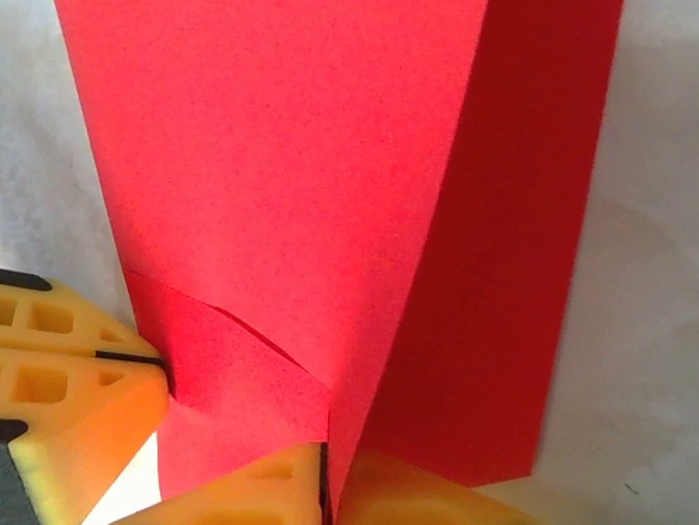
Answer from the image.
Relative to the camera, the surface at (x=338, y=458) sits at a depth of 0.082 meters.
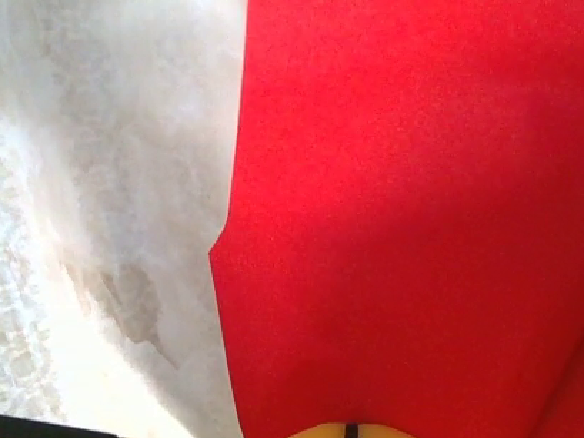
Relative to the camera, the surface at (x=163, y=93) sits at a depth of 0.120 meters.
